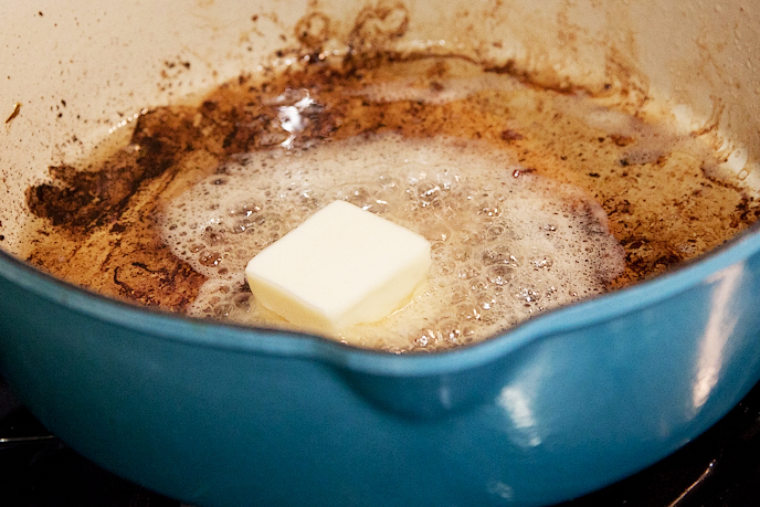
Input: Compute the depth of the pat of butter near column 339, row 270 in camera coordinates. In millimetres, please. Digits only.
Output: 367
Input: Depth reading at the surface at column 403, row 340 (millimetres)? Digits only.
Output: 373
Input: Depth of the surface at column 470, row 83 from the viewer (millimetres)? Digits only.
Output: 470
Input: Please tell me the depth of the surface at column 472, row 275 as seen from the camera. In millimetres, please. Digits only.
Output: 391
Input: The surface at column 391, row 173 is how far from the camera (millimetres)? Digits only.
Output: 432
Input: The pat of butter near column 339, row 270 to the surface at column 472, row 275, how far (millimetres)? Digits only.
Output: 43
Input: Now find how far the surface at column 403, row 340 is from the surface at column 470, row 83. In millimetres, please. Digits only.
Output: 124
